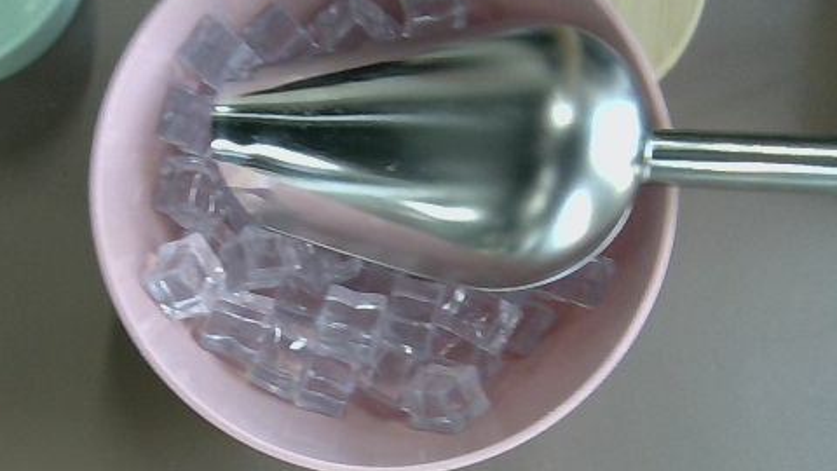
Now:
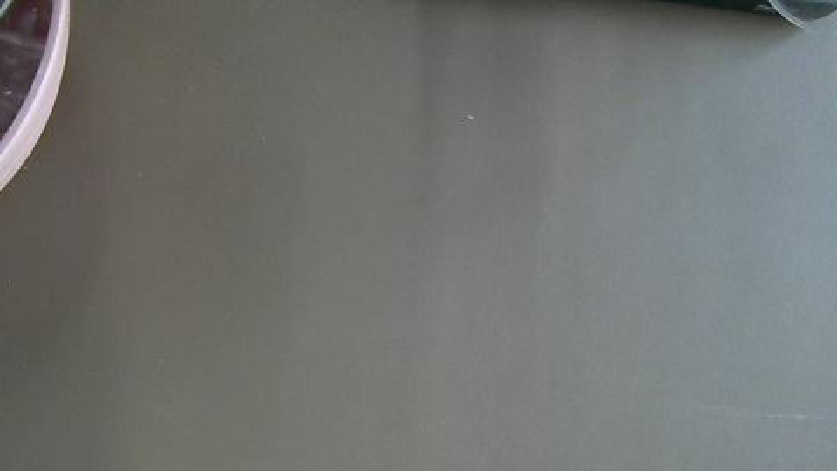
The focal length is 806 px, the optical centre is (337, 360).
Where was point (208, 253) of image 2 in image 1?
[662, 435]
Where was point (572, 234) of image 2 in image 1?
out of view
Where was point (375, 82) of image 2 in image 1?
[830, 286]
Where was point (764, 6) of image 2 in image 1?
out of view
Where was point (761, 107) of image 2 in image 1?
out of view
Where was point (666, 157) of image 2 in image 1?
out of view
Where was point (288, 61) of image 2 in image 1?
[750, 260]
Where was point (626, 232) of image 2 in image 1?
out of view
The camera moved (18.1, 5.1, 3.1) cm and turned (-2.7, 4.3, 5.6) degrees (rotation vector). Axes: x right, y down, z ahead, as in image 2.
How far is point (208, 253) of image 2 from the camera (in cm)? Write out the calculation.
In image 1: (662, 435)
Lens distortion: small
Without the rotation = (662, 435) rotated by (2.7, -4.3, -5.6) degrees = (597, 367)
Shift in x = 597 - 208 = 389 px
Pixels from centre = 597 - 337 = 260 px
Depth = (focal length × move right - pixels from centre × move ahead) / shift = (806 × 18.1 - 260 × 3.1) / 389 = (14588.6 - 806) / 389 = 13782.6 / 389 = 35.4 cm
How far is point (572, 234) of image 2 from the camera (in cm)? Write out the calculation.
In image 1: out of view, so can't triangulate
Depth ≈ 37.2 cm
